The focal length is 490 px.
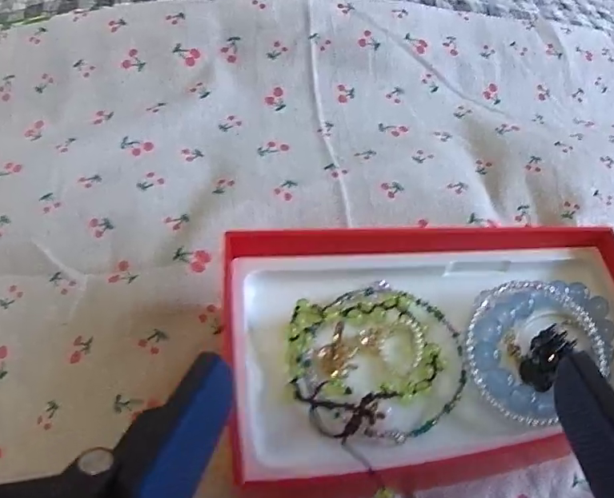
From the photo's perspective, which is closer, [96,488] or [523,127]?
[96,488]

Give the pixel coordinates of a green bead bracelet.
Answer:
(363, 344)

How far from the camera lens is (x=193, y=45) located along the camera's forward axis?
295mm

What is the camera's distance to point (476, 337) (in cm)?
17.8

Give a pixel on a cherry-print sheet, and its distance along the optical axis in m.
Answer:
[93,177], 0.248 m

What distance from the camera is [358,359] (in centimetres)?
17.3

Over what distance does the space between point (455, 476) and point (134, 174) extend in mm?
212

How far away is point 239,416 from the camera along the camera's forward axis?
0.492 feet

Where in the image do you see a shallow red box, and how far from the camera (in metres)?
(435, 241), 0.194 metres

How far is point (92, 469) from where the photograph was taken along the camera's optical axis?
0.073m

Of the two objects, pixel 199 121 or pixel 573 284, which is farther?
pixel 199 121

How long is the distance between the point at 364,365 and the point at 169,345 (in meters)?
0.085

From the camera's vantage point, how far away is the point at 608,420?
74 mm

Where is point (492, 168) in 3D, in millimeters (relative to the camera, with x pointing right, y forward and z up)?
(114, 287, 50)

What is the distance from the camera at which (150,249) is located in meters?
0.233

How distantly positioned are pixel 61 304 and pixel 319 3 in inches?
9.77

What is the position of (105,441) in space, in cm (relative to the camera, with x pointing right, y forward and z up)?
(-8.1, 17.2, -7.4)

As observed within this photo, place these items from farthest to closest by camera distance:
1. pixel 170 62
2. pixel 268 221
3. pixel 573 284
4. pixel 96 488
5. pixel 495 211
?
pixel 170 62, pixel 495 211, pixel 268 221, pixel 573 284, pixel 96 488

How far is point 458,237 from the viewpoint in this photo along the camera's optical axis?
0.640 ft

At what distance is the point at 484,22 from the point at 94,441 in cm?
37.6
